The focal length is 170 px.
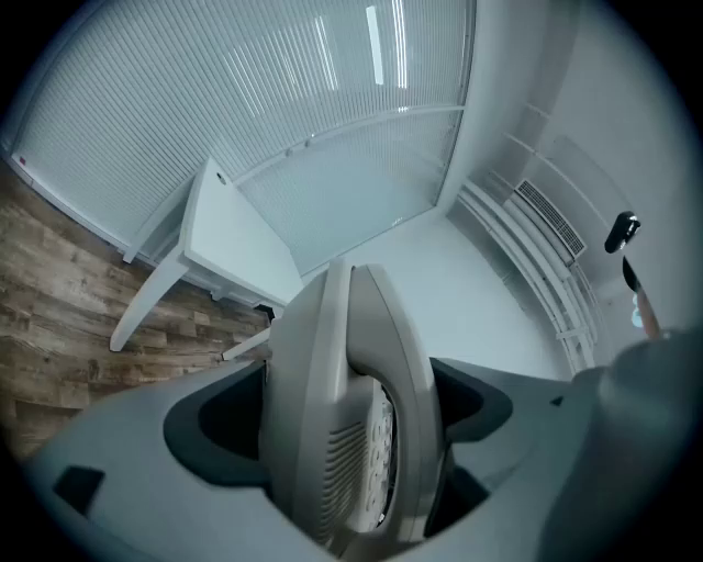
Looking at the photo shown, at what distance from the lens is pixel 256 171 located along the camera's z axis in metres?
0.675

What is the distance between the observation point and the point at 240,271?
431 mm

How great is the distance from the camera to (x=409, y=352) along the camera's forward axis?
7.8 cm

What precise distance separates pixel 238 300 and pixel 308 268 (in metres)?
0.769

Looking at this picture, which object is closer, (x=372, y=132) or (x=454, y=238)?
(x=372, y=132)

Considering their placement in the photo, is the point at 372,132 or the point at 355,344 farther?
the point at 372,132

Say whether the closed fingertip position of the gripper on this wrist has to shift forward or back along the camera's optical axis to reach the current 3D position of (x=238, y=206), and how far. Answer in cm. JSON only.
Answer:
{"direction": "forward", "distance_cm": 52.4}

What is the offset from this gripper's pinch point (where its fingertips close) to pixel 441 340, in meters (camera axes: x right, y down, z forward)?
(0.827, 0.514, 1.288)

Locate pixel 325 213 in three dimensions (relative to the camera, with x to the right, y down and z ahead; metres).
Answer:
(-0.193, -0.493, 1.157)

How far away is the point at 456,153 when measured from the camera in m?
1.087

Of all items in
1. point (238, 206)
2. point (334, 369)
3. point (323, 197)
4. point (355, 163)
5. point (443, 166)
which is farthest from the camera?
point (443, 166)

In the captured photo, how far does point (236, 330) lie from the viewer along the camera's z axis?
1.241 metres

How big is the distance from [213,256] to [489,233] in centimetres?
219.6

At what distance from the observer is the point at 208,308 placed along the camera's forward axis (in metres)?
1.043

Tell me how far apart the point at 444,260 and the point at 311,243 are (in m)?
1.384

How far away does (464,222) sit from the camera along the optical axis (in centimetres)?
178.3

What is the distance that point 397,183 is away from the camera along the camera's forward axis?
3.955 ft

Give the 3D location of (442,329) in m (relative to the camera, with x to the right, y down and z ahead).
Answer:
(0.855, 0.470, 1.429)

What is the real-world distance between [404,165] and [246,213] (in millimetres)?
1122

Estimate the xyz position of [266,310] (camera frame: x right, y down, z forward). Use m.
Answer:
(-1.051, 0.364, 1.888)

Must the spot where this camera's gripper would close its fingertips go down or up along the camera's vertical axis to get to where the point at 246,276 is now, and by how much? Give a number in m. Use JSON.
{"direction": "up", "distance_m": 0.067}

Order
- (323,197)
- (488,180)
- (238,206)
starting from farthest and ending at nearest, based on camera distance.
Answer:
1. (488,180)
2. (323,197)
3. (238,206)

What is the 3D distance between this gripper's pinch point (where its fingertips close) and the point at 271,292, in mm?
558

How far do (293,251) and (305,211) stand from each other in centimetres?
40.0

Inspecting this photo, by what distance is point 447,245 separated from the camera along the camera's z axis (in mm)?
1727

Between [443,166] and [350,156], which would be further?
[443,166]

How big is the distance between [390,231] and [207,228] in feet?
5.447
